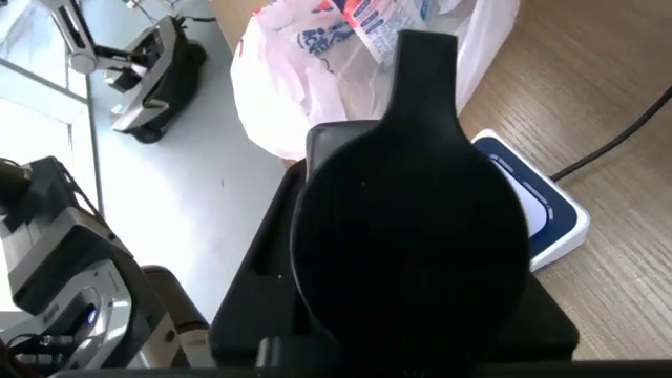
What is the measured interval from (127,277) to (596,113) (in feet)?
1.79

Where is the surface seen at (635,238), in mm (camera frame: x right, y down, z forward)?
(213, 38, 239)

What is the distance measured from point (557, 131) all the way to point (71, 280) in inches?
23.21

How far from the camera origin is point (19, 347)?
40.6cm

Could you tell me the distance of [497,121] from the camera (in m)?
0.31

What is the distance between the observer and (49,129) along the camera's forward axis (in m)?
2.48

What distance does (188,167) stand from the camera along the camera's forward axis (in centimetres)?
175.9

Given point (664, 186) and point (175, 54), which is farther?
point (175, 54)

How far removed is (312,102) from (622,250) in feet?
0.94

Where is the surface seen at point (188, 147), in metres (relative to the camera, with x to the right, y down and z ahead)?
(-0.768, -0.201, 1.804)

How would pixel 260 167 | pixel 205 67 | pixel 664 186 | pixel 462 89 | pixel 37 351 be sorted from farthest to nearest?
1. pixel 205 67
2. pixel 260 167
3. pixel 37 351
4. pixel 462 89
5. pixel 664 186

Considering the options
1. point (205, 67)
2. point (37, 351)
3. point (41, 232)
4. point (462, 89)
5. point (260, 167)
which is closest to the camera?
point (462, 89)

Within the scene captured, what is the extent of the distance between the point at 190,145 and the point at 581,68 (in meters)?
1.79

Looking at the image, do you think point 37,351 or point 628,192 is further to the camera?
point 37,351

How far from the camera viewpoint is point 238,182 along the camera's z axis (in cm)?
151.2

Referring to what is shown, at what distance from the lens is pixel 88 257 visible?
49.7cm

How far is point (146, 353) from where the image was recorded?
0.37 metres

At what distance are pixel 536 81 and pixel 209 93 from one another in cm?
178.6

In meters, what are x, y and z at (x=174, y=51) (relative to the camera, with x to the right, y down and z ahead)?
(-0.832, -0.698, 1.785)

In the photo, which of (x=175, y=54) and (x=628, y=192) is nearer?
(x=628, y=192)

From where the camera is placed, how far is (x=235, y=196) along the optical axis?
4.923 ft

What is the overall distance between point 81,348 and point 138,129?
5.844 feet

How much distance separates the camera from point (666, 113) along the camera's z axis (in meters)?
0.25
